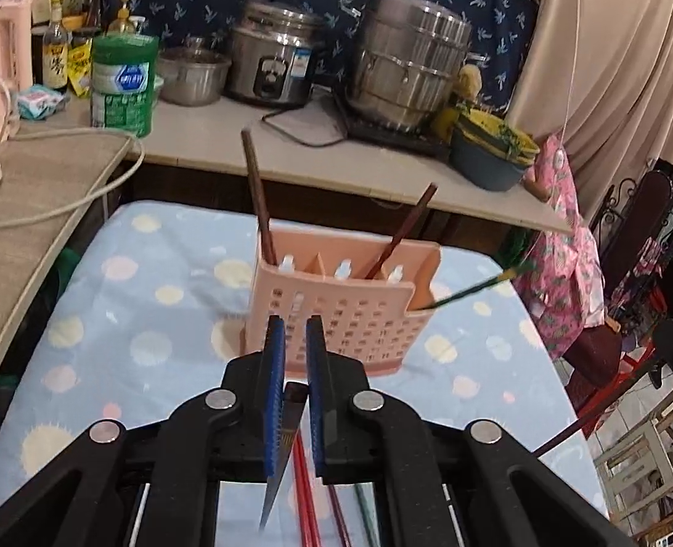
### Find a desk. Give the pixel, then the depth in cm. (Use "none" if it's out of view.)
(146, 271), 43.7 cm

